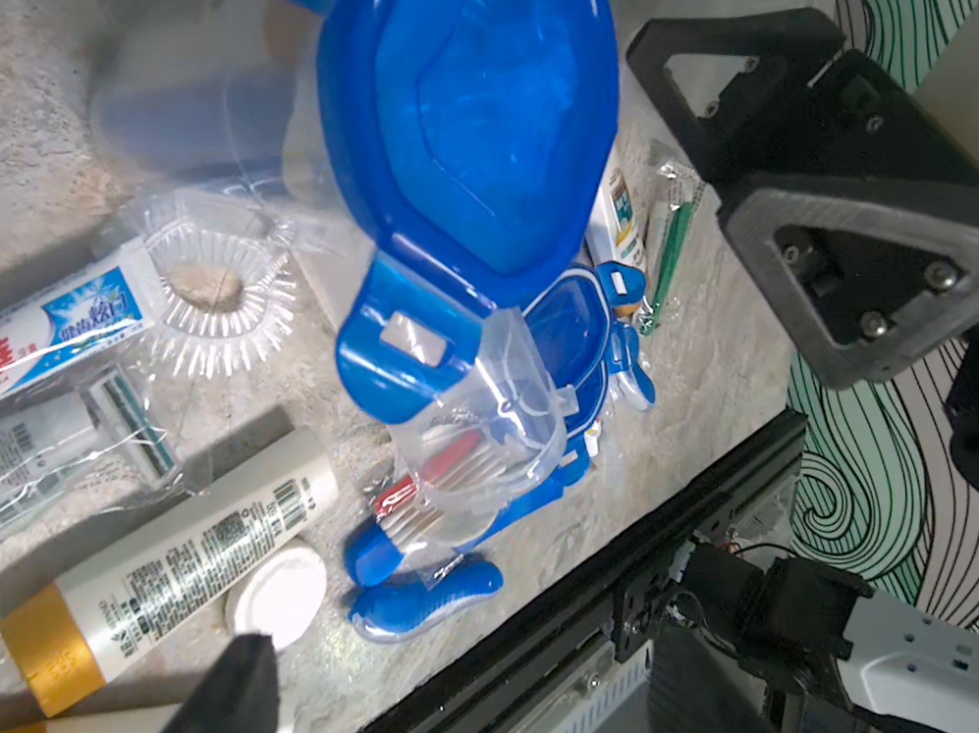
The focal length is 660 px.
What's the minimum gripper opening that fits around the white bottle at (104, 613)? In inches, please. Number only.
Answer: 1.5
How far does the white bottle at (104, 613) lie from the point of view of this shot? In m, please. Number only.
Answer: 0.229
